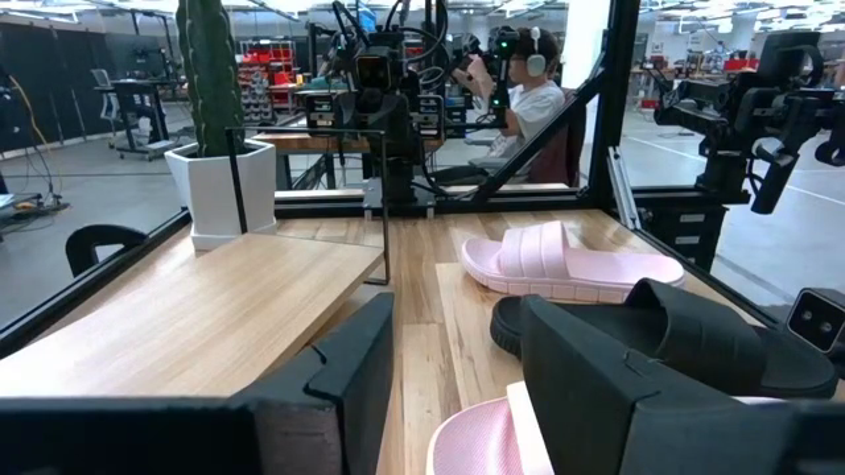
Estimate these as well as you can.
- How close are the fingertips to the black slide at (749, 360), distance-wise?
A: 12 cm
B: 31 cm
C: 8 cm
D: 20 cm
- B: 31 cm
- How much approach distance remains between the fingertips and the pink slide at (530, 264)?
A: 34 cm
B: 65 cm
- A: 34 cm
- Work out how far left or right the pink slide at (530, 264) is from the claw.
A: right 10 cm
B: left 10 cm
- A: right 10 cm
